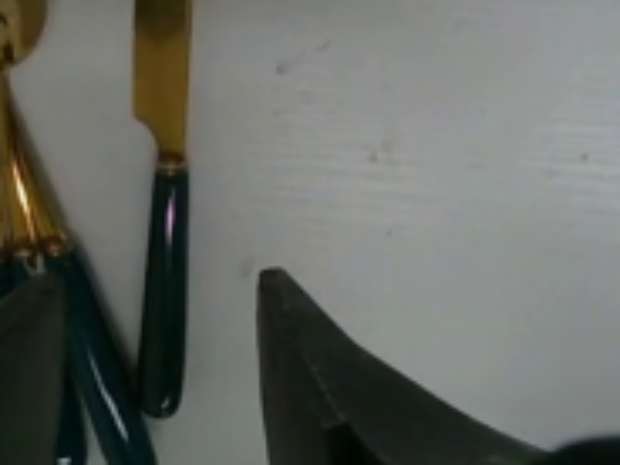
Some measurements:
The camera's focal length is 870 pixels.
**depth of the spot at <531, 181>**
It's about 9.1 inches away.

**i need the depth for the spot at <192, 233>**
I'd say 9.6 inches.

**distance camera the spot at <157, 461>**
It's about 10.9 inches away.

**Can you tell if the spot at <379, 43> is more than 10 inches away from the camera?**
no

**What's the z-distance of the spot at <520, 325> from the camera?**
Close to 9.9 inches.

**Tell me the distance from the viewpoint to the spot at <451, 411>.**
Somewhere near 3.5 inches.

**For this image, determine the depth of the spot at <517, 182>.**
9.1 inches or so.

